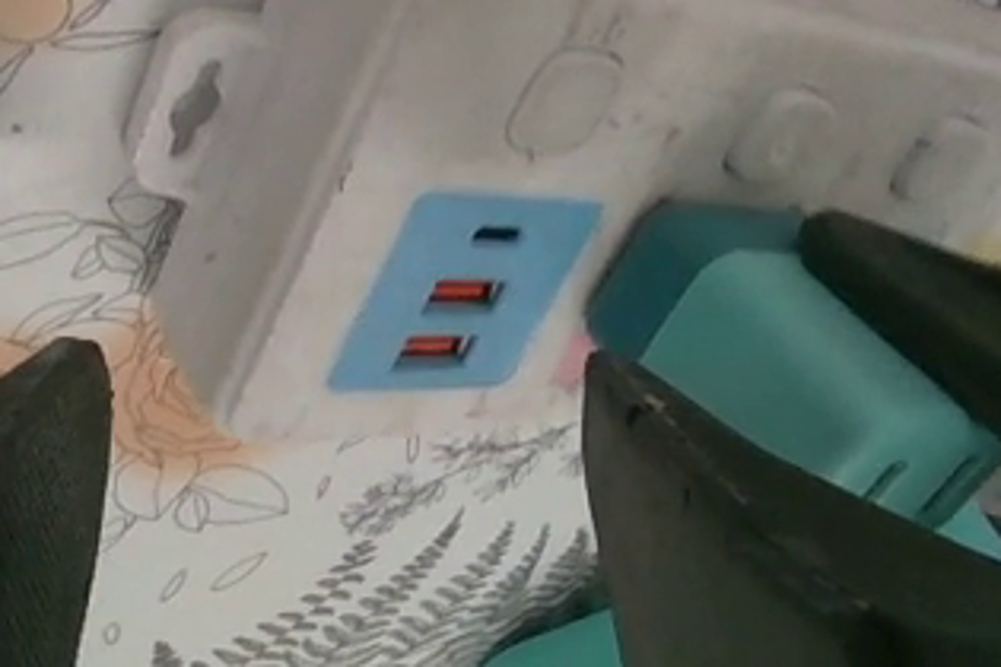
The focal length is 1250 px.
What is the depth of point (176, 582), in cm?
23.6
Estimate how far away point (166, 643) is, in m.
0.247
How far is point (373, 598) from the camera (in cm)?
27.2
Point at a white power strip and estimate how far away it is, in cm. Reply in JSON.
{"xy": [487, 68], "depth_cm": 14.7}
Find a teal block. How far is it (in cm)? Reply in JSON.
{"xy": [757, 344], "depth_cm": 16.1}
